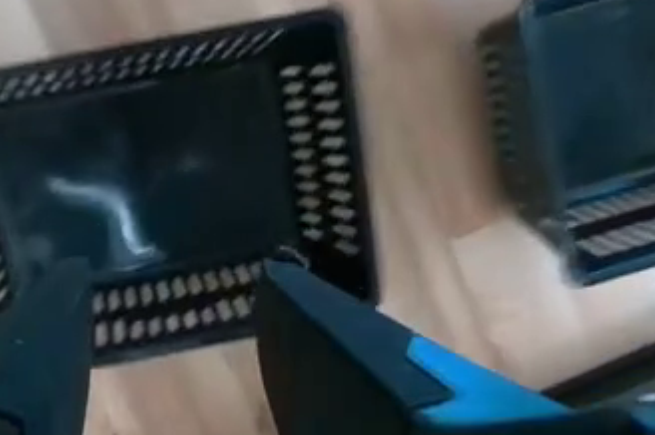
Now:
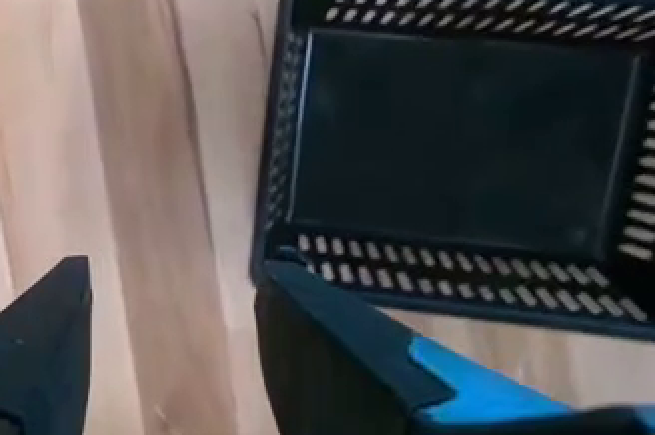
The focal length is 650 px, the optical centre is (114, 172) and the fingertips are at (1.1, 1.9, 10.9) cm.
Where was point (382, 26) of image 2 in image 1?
[39, 96]
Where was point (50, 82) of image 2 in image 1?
out of view
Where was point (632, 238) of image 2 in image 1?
[307, 223]
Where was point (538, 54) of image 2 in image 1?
[185, 83]
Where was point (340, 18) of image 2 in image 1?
out of view
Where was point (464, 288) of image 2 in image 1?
[191, 315]
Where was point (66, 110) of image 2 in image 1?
out of view
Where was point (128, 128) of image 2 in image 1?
out of view
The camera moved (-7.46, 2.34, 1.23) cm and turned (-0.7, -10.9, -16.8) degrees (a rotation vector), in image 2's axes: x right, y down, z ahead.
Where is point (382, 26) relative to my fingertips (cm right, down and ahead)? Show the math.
In image 1: (39, 96)
Lens distortion: small
Without the rotation = (39, 96) rotated by (0.7, 10.9, 16.8) degrees = (188, 88)
Disparity in x = 188 − 382 = -194 px
Pixels from centre = 188 − 114 = 74 px
Depth = (focal length × move right − pixels from centre × move ahead) / disparity = (650 × (-7.46) − 74 × 1.23) / (-194) = (-4849 − 91.02) / (-194) = -4940.02 / (-194) = 25.5 cm
Right of the camera = (x − centre x) × depth / focal length = (382 − 114) × 25.5 / 650 = 10.5 cm
Down from the camera = (y − centre y) × depth / focal length = (26 − 172) × 25.5 / 650 = -5.7 cm
Offset = (right, down, depth) − fingertips = (10.5, -5.7, 25.5) − (1.1, 1.9, 10.9) = (9.4, -7.6, 14.6) cm
Would closing now pinch that exact spot? no
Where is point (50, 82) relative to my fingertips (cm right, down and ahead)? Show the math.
In image 1: out of view, so can't triangulate
Depth by eye ≈ 28.8 cm
Right of the camera = (x − centre x) × depth / focal length = (50 − 114) × 28.8 / 650 = -2.8 cm
Down from the camera = (y − centre y) × depth / focal length = (82 − 172) × 28.8 / 650 = -4.0 cm
Offset = (right, down, depth) − fingertips = (-2.8, -4.0, 28.8) − (1.1, 1.9, 10.9) = (-3.9, -5.9, 17.9) cm
Would closing now pinch that exact spot? no
